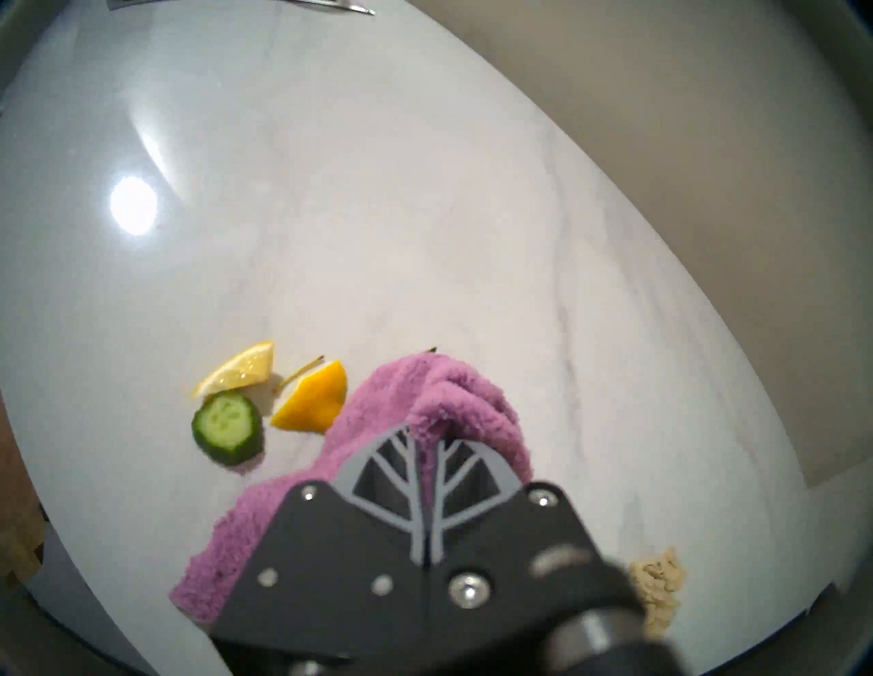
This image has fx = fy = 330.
Grasp planning: width of the cucumber slice @ (226,427)?
(1) 0.053 m
(2) 0.027 m
-> 2
